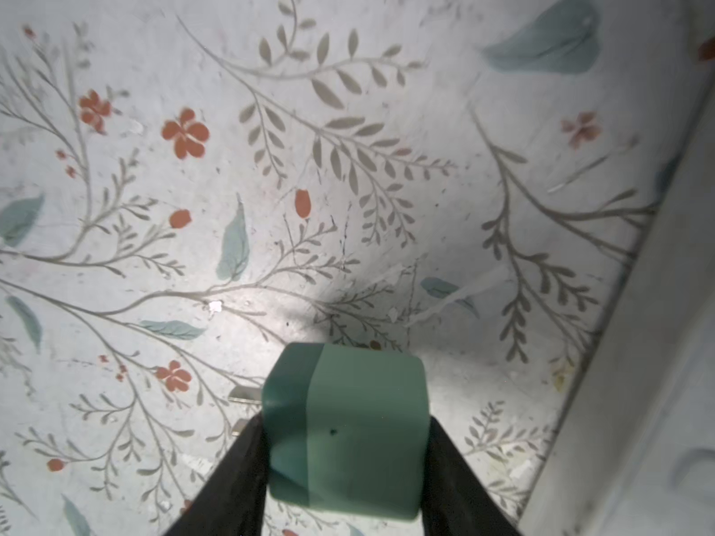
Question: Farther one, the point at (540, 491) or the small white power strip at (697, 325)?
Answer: The point at (540, 491)

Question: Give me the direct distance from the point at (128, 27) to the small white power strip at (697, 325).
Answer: 19.1 centimeters

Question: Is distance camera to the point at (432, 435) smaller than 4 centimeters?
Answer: No

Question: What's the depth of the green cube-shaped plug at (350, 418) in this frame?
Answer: 7.9 centimeters

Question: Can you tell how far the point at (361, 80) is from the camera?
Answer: 9.7 centimeters

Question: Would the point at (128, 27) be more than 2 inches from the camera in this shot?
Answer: Yes

